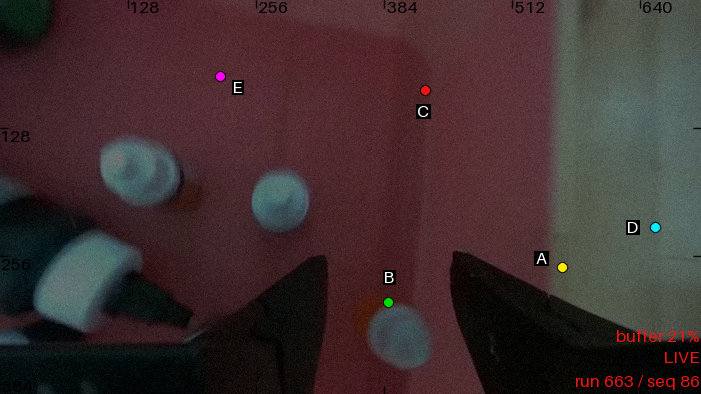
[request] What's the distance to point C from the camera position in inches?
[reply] Its depth is about 6.4 inches.
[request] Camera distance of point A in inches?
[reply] Around 6.3 inches.
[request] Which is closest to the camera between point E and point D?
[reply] It's point E.
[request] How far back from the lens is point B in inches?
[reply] Approximately 5.8 inches.
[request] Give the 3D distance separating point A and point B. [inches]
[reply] Approximately 3.3 inches.
